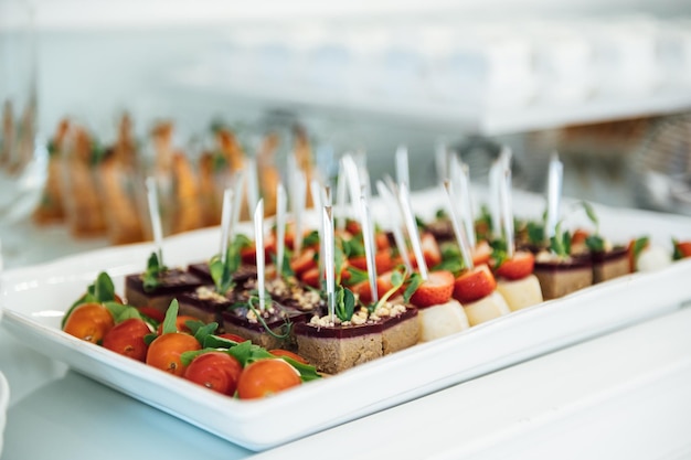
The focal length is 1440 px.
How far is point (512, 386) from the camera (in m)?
0.670
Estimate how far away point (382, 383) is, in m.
0.632
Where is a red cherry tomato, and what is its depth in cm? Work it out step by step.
Position in the image: (266, 378)
Edges: (237, 386), (296, 371)
Span in pixels = √((296 − 237)² + (386 − 371)²) = 61 px
Actual span ≈ 2.6 cm
Distance from the camera = focal length × actual span ÷ span in pixels = 1440 × 2.6 ÷ 61 = 61.4 cm
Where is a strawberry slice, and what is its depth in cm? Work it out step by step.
Position in the image: (434, 289)
Edges: (414, 305), (453, 275)
Span in pixels = √((453 − 414)² + (305 − 275)²) = 49 px
Actual span ≈ 2.5 cm
Distance from the camera = focal length × actual span ÷ span in pixels = 1440 × 2.5 ÷ 49 = 73.5 cm
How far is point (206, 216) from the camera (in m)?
0.974
